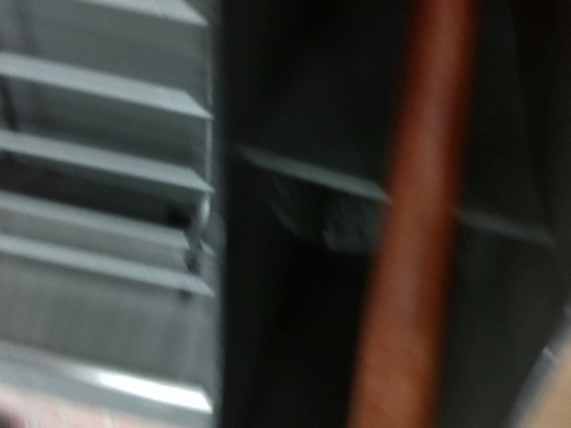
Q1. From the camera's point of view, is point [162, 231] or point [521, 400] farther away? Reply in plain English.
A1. Farther: point [162, 231]

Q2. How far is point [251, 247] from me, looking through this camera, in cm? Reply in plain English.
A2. The camera is 11.9 cm from point [251, 247].

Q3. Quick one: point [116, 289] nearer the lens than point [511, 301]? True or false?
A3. false

